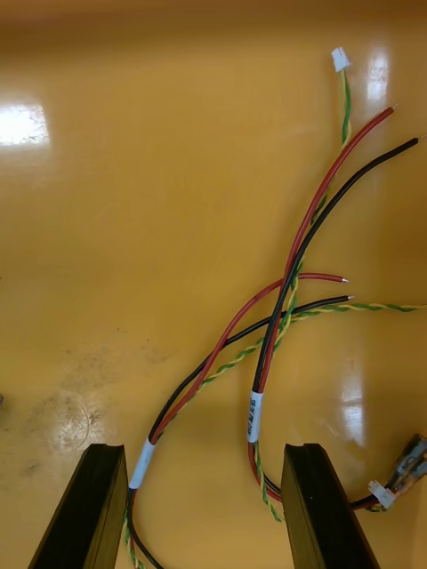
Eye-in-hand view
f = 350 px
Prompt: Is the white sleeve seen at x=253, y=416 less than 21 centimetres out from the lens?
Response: Yep.

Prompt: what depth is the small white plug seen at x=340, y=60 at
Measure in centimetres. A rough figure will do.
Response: 10 centimetres.

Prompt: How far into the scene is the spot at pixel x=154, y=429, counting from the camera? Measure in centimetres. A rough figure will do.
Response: 14 centimetres.

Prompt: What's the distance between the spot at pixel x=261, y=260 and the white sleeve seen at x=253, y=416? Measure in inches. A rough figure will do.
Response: 2 inches.

